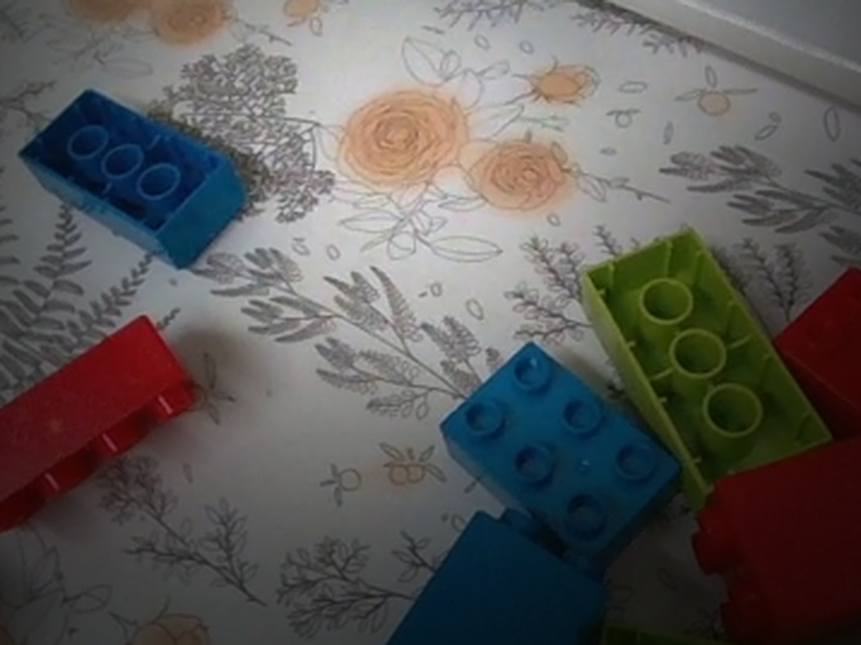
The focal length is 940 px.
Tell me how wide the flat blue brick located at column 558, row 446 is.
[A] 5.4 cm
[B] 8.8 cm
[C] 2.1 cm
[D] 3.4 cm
D
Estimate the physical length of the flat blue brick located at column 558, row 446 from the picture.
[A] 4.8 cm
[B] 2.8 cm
A
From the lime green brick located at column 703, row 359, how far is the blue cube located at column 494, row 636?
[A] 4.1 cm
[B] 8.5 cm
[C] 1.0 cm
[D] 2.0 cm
B
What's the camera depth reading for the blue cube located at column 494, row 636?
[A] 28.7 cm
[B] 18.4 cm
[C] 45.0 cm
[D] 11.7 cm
B
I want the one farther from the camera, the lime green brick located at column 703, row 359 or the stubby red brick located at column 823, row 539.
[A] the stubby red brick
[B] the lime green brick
B
